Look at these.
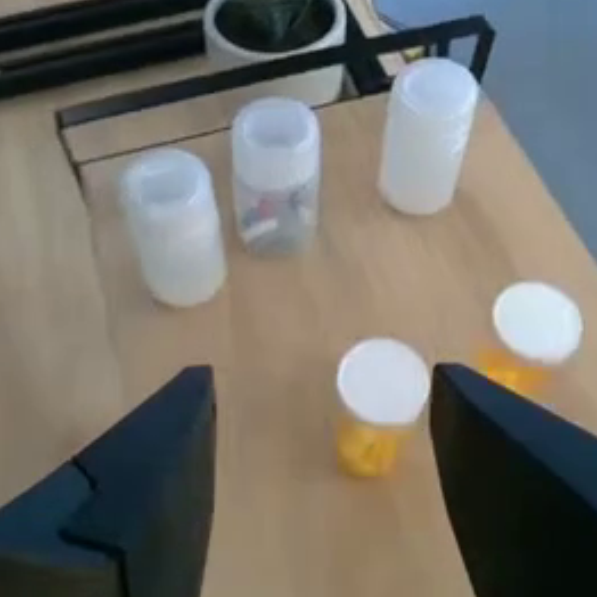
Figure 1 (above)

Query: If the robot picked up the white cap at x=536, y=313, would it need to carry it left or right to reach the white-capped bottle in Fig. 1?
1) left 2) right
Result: 1
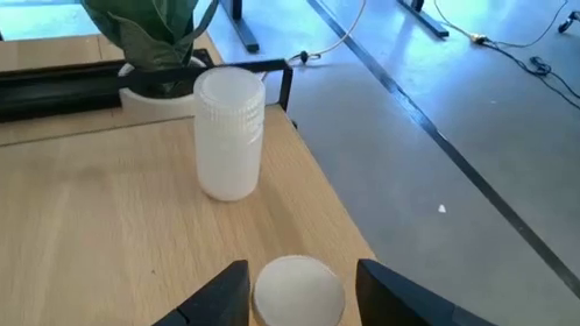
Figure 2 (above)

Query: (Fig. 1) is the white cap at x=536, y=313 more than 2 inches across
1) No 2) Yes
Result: 1
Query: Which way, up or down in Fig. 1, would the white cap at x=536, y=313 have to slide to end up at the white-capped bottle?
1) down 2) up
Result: 2
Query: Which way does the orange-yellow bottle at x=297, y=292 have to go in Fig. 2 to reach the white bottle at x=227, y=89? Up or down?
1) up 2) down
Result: 1
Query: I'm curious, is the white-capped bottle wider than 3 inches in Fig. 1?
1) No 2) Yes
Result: 1
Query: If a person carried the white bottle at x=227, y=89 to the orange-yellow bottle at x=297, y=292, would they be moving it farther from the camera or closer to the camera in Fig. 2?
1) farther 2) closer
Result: 2
